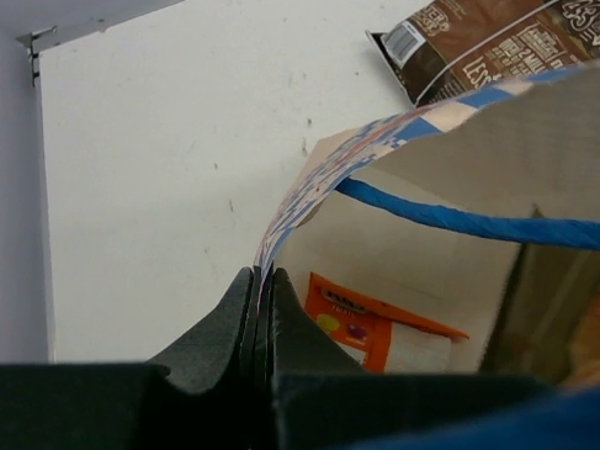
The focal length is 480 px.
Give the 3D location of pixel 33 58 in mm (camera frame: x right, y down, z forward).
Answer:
(-342, -214, 602)

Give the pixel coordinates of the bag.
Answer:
[378,323]

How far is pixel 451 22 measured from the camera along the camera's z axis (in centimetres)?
42.5

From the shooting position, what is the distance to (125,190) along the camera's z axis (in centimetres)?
51.8

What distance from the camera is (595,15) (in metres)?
0.40

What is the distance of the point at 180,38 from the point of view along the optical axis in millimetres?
552

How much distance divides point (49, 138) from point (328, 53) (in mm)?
338

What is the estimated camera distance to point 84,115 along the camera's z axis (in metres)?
0.55

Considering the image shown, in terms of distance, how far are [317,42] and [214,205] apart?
206 mm

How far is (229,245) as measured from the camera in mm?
478

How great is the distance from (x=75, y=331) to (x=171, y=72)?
0.30 m

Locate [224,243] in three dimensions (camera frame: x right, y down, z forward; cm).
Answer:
(-7.5, 1.8, 48.0)

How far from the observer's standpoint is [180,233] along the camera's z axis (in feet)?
1.61

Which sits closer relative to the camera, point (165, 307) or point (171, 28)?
point (165, 307)

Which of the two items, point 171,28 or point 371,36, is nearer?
point 371,36

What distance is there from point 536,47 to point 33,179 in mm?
561

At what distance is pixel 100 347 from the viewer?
1.572 ft
